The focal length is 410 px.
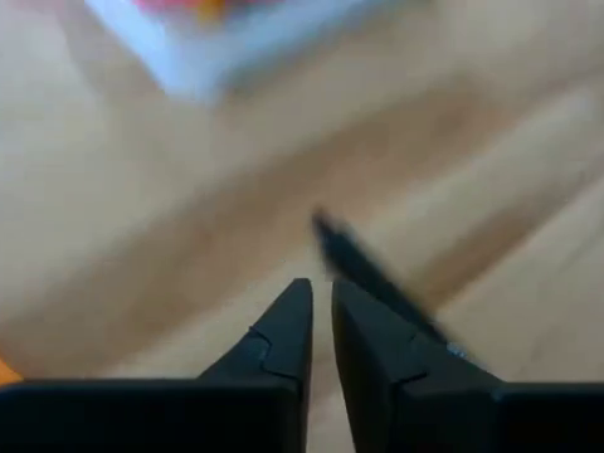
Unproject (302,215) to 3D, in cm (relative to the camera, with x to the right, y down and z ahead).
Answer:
(0.0, -0.4, 15.8)

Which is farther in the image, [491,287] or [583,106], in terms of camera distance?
[583,106]

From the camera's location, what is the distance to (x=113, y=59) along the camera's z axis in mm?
181

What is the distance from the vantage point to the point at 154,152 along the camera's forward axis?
0.527 ft

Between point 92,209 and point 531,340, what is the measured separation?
6.57 inches

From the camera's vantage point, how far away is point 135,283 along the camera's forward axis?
13.4 centimetres

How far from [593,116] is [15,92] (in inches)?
11.03

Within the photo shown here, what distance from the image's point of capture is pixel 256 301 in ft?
0.46

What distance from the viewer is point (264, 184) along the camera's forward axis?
16.3 centimetres

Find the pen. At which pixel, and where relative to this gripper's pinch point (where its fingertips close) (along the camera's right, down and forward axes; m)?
(368, 277), offset (0.017, -0.002, 0.034)

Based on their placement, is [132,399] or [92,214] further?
[92,214]

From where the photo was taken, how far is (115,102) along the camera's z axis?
16.9 centimetres

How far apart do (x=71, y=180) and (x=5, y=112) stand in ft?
0.14

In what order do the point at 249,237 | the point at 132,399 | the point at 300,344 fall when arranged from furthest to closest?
the point at 249,237 > the point at 300,344 > the point at 132,399

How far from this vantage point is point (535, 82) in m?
0.23

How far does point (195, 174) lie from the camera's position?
0.523ft

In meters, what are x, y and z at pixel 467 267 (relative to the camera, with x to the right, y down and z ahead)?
(0.064, 0.016, 0.160)

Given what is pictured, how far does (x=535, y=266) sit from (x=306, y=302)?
4.78 inches
